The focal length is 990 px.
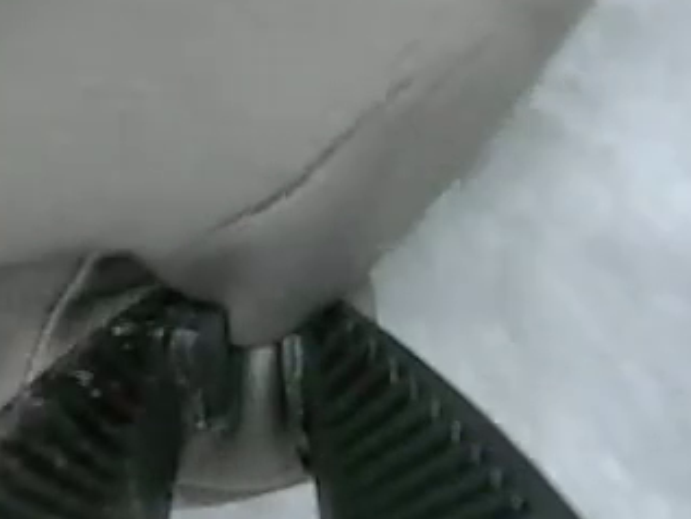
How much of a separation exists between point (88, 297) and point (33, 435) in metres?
0.05

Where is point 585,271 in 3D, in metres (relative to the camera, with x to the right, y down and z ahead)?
(0.045, 0.002, 0.189)

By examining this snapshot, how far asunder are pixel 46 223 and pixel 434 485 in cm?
7.4

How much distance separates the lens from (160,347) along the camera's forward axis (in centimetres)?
12.2

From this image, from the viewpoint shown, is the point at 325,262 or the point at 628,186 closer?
the point at 325,262

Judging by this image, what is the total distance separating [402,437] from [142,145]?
61 mm

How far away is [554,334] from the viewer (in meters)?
0.19

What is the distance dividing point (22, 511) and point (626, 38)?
0.13 meters

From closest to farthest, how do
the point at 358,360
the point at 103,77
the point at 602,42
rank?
1. the point at 358,360
2. the point at 103,77
3. the point at 602,42

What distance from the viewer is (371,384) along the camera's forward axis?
0.382 ft

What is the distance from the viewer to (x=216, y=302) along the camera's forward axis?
0.453 ft

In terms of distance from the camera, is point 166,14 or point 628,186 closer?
point 166,14

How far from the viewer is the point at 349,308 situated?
0.438 feet

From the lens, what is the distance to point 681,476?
0.21 m

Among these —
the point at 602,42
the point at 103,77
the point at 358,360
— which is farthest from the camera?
the point at 602,42

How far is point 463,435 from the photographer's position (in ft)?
0.35

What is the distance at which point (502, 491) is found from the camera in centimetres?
9.7

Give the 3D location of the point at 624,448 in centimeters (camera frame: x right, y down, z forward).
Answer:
(5.5, 3.7, 20.3)

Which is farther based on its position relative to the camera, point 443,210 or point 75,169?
point 443,210

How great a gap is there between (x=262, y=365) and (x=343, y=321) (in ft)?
0.05

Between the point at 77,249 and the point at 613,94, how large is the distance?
9.8cm

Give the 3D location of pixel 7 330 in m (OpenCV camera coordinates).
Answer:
(-0.053, 0.011, 0.153)

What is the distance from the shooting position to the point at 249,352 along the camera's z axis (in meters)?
0.14
